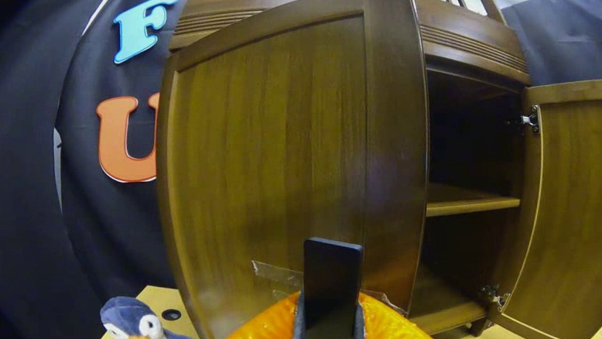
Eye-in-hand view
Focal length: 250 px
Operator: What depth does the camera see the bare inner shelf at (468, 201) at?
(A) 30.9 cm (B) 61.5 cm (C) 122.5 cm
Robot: A
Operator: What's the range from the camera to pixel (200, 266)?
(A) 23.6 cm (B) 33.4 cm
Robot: A
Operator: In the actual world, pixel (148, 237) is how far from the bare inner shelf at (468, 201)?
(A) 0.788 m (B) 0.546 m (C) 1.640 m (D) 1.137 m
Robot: A
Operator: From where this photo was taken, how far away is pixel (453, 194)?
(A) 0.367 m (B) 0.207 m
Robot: A
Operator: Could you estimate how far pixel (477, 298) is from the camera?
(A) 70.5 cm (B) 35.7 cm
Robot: B
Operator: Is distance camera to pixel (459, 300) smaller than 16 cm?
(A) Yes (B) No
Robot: B
